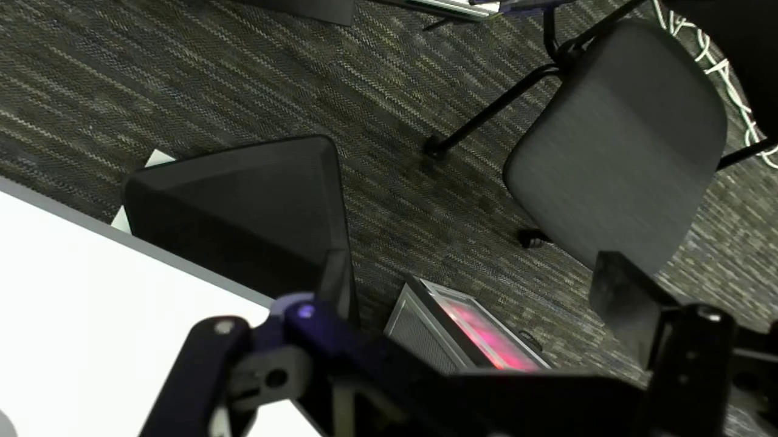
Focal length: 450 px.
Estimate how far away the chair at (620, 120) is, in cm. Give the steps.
True size ≈ 43.8 cm
Opposite edges: (531, 216), (685, 51)
Size in the image = √((685 - 531)² + (216 - 51)²) = 226 px
Distance = focal length × true size / size in the image = 450 × 43.8 / 226 = 87.2 cm
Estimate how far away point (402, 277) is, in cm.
133.4
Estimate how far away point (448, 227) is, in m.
1.341
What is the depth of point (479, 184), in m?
1.338
